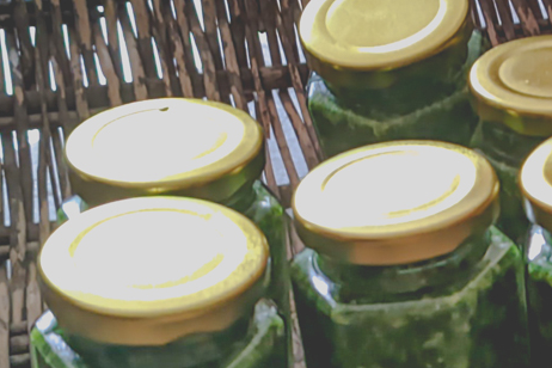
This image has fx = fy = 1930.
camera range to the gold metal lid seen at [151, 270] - 18 inches
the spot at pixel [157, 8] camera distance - 26 inches
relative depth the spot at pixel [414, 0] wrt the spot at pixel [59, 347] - 4 inches
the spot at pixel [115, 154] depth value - 20 inches
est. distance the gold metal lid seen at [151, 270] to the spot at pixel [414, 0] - 5 inches
